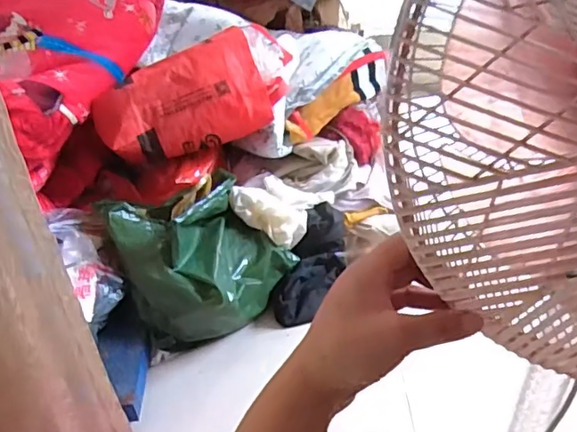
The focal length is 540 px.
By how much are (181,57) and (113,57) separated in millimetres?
153

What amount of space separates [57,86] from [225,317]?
1.952 ft

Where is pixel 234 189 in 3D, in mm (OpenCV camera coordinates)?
(-126, -61, 1257)

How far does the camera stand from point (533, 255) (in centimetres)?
31.9

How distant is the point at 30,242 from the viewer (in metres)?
0.573

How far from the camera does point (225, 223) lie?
121.2cm

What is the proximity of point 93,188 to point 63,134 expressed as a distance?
221 millimetres

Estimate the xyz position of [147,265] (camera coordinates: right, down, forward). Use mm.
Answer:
(-283, 99, 1071)

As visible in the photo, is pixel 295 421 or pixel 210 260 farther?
pixel 210 260

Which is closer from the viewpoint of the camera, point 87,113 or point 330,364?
point 330,364

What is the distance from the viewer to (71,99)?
1.122 metres

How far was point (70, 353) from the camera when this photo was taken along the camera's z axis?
62.6 centimetres

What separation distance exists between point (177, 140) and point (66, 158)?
266 millimetres

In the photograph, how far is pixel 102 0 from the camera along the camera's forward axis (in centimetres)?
128.4

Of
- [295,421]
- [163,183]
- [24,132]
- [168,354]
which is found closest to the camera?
[295,421]

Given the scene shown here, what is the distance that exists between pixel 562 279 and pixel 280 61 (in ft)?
3.524

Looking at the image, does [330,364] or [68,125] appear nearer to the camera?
[330,364]

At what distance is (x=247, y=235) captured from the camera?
1215 millimetres

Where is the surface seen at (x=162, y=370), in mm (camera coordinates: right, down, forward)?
(-269, 330, 1145)

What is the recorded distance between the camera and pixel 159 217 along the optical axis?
1.212m

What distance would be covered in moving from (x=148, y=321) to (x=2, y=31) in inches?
27.89

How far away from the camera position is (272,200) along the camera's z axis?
123.5 cm

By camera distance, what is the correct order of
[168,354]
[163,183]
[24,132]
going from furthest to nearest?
[163,183]
[168,354]
[24,132]
